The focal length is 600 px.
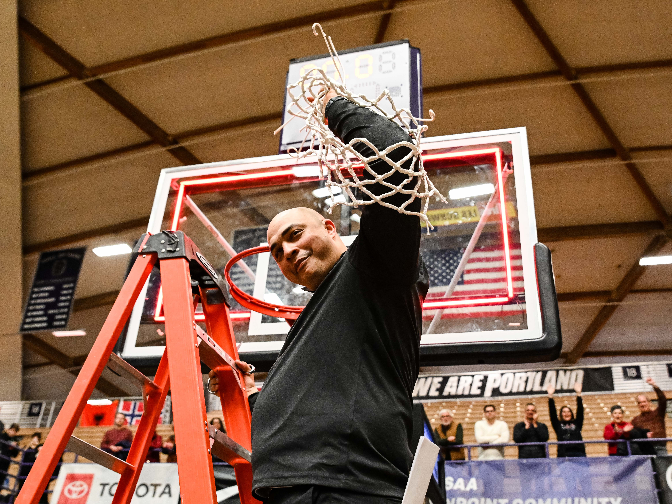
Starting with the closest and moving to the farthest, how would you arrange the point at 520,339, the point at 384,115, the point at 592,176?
the point at 384,115
the point at 520,339
the point at 592,176

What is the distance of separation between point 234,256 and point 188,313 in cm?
124

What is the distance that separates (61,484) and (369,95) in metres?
5.49

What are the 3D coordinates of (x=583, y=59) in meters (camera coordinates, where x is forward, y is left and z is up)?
(7.93, -3.28, 2.55)

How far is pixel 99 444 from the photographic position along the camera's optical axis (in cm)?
1156

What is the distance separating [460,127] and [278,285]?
21.1ft

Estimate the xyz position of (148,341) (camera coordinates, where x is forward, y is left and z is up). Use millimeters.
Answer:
(3145, 993, -476)

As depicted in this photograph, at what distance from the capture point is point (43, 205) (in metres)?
10.0

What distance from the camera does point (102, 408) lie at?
12317 millimetres

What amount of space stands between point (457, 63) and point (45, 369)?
12.9 metres

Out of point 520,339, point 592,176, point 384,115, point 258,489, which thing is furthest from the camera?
point 592,176

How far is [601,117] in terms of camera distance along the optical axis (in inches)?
340

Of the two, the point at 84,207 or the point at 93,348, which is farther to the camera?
the point at 84,207

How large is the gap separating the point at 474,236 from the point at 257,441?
2.10 m

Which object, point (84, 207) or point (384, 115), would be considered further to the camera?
point (84, 207)

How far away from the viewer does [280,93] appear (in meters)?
8.35

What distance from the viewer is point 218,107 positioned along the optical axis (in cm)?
866

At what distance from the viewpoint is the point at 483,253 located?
316cm

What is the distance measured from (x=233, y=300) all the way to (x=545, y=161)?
7380mm

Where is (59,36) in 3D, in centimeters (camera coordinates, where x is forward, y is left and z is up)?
(769, 359, 280)

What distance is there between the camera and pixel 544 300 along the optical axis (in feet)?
9.05

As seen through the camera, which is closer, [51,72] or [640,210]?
[51,72]

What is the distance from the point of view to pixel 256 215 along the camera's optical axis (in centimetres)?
371
